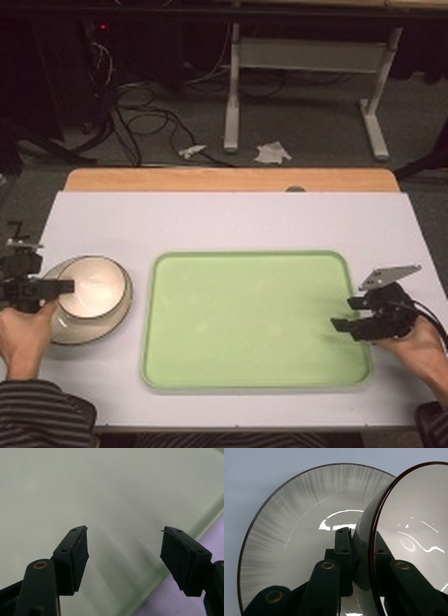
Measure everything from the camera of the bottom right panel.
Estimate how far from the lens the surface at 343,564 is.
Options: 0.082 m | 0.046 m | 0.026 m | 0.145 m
0.082 m
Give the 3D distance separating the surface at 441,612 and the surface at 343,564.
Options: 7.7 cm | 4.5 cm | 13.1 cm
4.5 cm
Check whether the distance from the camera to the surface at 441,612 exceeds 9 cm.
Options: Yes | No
No
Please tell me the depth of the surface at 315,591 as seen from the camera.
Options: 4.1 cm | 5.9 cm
5.9 cm
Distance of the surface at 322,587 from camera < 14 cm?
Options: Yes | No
Yes
